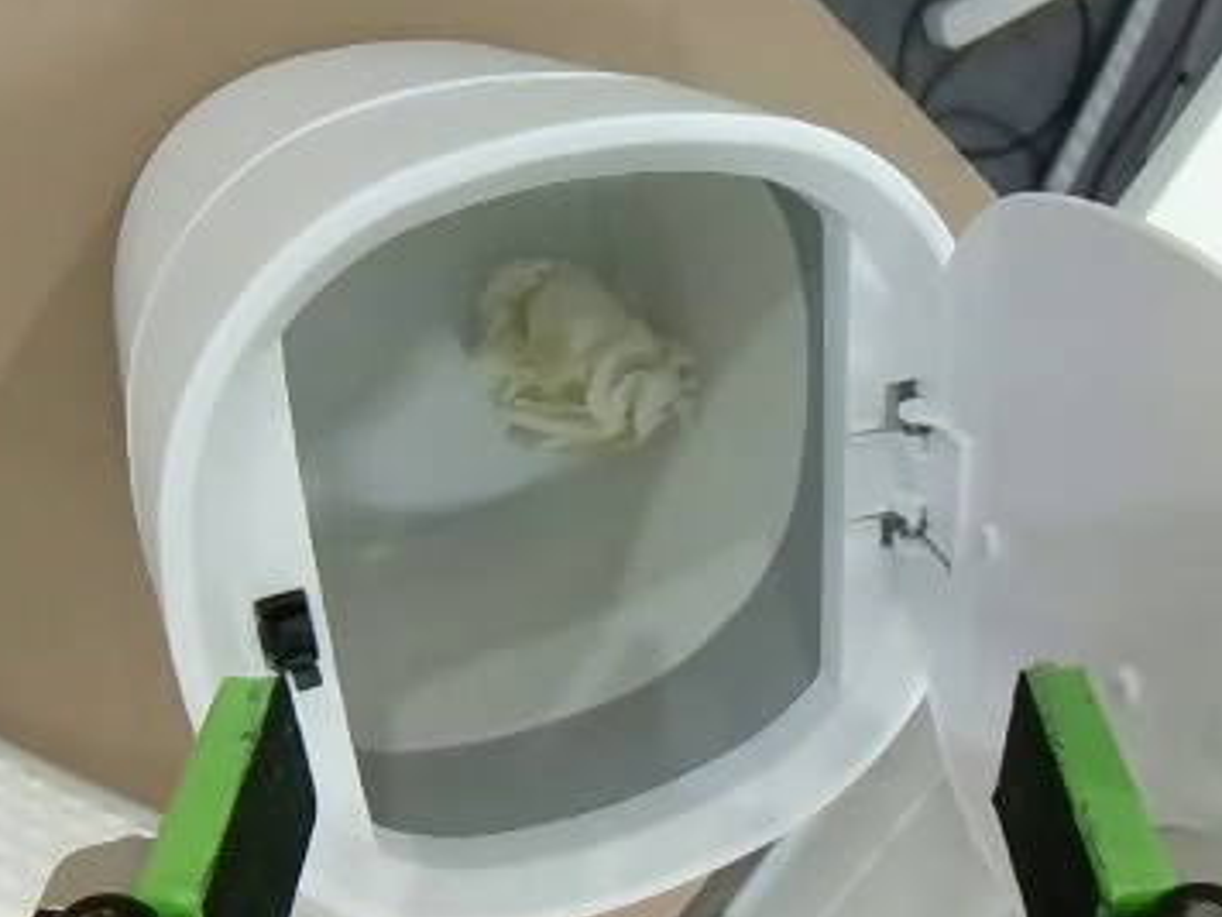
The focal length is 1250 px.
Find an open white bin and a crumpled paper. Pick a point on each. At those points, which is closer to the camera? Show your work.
Open white bin: pixel (200, 355), depth: about 14.7 cm
Crumpled paper: pixel (581, 355), depth: about 28.6 cm
Compare the depths: 14.7 < 28.6
Answer: open white bin
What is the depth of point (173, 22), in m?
0.251
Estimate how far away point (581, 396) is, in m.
0.286
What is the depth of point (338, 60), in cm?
24.7
